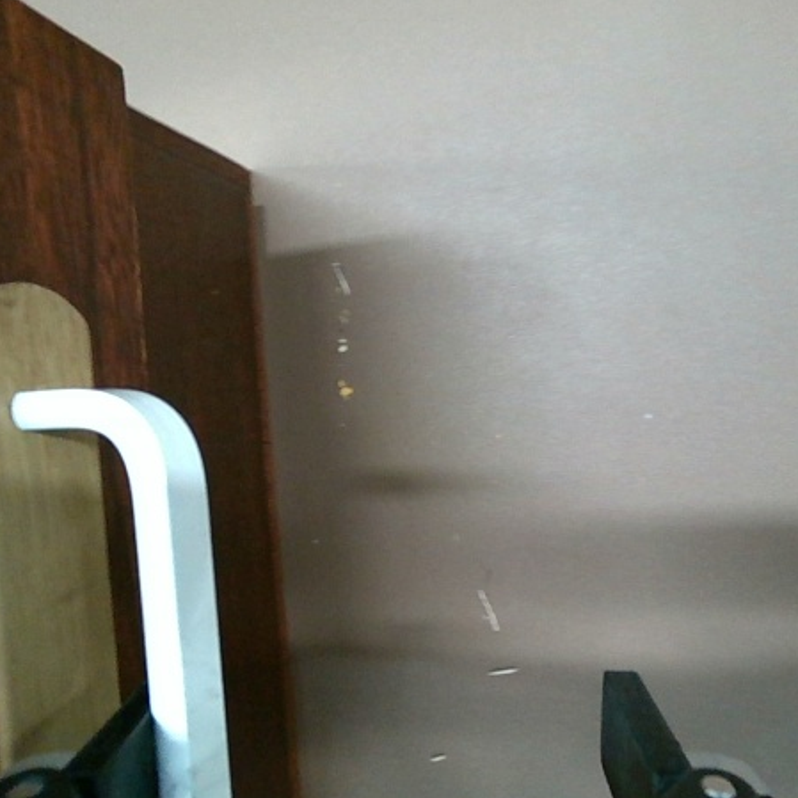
(1) Relative to the gripper, is the white handle at x=169, y=582 on the left?
Solution: yep
(2) Please tell me the depth of the white handle at x=169, y=582 as seen from the camera.
Solution: 12.1 centimeters
(3) In the gripper frame, how far must I translate up or down so I'm aligned with the white handle at x=169, y=582?
Solution: up by 3.9 centimeters
